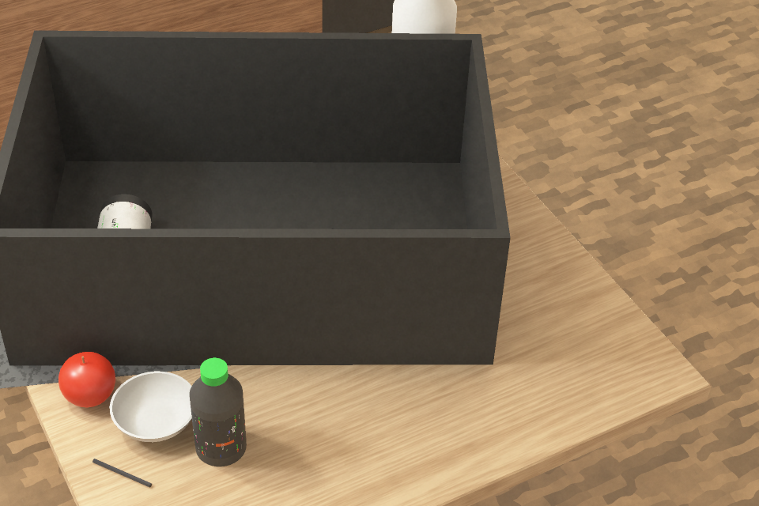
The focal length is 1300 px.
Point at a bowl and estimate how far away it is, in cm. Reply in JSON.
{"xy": [152, 406], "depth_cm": 156.6}
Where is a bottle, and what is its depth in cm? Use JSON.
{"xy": [217, 415], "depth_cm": 144.5}
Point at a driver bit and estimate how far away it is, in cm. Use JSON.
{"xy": [122, 473], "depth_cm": 149.4}
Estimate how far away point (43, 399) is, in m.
1.574
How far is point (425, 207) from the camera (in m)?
1.836
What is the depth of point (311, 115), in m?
1.839
